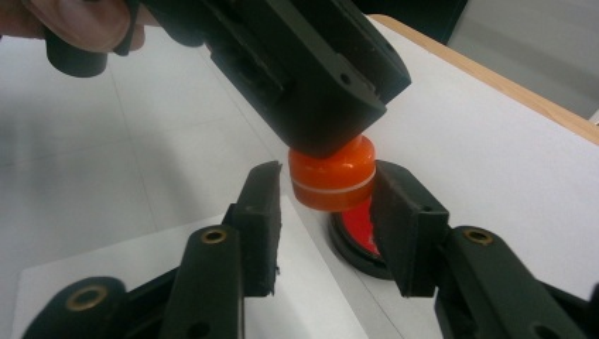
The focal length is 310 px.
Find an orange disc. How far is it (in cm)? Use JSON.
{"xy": [331, 180], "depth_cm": 9.4}
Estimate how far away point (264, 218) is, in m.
0.072
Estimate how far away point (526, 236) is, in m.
0.205
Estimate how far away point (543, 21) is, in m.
1.269
